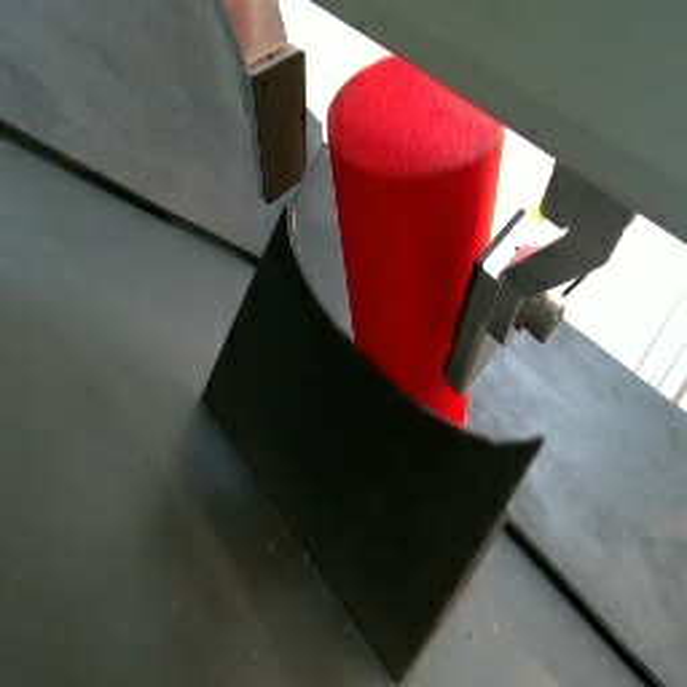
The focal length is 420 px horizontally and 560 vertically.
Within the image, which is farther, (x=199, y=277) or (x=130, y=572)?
(x=199, y=277)

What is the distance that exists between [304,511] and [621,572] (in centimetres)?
28.1

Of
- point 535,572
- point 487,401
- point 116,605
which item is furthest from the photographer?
point 487,401

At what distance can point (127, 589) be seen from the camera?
10.1 centimetres

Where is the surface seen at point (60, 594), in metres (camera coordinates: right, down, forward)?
(-0.060, 0.041, 0.091)

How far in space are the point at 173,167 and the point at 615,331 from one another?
51.3cm

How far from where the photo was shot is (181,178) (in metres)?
0.388

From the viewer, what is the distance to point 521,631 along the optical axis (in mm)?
218

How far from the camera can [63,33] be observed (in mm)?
305

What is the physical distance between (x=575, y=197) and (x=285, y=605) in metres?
0.116

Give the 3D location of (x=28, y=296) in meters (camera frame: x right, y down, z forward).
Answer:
(-0.121, -0.015, 0.164)

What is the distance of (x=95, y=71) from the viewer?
32.4 centimetres

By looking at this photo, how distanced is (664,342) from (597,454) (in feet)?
0.574

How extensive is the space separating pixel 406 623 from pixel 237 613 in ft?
0.181

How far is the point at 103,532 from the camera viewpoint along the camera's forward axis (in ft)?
0.355

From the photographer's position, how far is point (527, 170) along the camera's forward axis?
0.577 metres

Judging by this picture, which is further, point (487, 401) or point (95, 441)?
point (487, 401)

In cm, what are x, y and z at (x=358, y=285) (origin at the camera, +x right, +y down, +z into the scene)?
(0.7, -1.4, 13.4)

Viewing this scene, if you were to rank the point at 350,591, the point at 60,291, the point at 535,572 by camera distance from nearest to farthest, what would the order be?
the point at 350,591 → the point at 60,291 → the point at 535,572

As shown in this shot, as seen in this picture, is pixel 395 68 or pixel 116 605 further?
pixel 395 68

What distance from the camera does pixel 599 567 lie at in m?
0.310

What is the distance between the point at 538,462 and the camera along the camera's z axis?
0.353m

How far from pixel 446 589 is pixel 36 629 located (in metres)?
0.106
